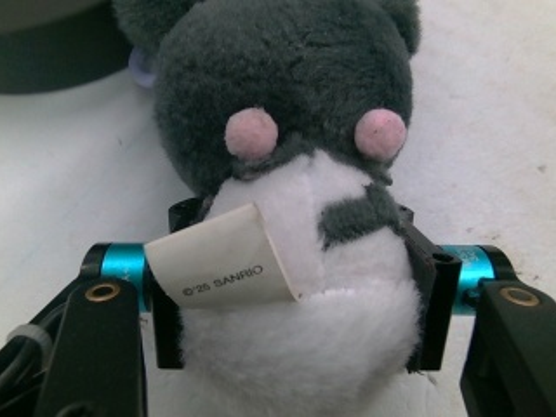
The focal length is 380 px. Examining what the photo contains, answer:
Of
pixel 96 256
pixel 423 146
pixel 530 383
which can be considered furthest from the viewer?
pixel 423 146

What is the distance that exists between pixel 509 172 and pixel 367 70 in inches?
3.46

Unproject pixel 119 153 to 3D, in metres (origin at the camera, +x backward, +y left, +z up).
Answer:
(-0.124, 0.054, 0.019)

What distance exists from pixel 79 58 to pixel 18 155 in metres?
0.039

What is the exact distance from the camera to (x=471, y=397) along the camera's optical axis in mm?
75

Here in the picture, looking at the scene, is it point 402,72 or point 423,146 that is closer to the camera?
point 402,72

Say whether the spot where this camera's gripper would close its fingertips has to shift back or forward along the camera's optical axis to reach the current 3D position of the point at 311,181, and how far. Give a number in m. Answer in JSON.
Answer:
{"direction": "back", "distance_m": 0.048}

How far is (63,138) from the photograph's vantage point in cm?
12.4

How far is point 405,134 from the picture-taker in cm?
7.0

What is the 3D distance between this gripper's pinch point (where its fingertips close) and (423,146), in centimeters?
5.9

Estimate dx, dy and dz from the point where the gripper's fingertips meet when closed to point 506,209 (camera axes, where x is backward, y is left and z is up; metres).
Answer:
(-0.015, -0.074, 0.007)

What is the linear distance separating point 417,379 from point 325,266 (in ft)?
0.241

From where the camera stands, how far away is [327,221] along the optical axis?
0.207 ft

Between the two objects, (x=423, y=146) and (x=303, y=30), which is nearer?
(x=303, y=30)

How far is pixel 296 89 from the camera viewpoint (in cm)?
6.9

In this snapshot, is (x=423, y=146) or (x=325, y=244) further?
(x=423, y=146)

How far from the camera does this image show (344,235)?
6.3 cm

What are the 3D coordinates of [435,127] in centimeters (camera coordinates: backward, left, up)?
(-13.5, -5.4, 2.8)

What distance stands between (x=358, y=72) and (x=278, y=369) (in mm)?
54

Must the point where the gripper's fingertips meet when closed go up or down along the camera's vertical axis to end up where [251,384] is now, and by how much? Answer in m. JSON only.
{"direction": "down", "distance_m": 0.021}

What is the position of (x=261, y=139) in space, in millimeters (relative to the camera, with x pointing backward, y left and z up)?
(-67, 3, 12)

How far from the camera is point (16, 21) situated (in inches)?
3.96

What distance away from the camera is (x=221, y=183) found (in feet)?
0.245

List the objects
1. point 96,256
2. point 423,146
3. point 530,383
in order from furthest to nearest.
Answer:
point 423,146 > point 96,256 > point 530,383

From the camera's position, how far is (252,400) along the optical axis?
0.203ft

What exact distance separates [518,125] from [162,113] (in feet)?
0.410

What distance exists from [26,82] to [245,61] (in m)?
0.096
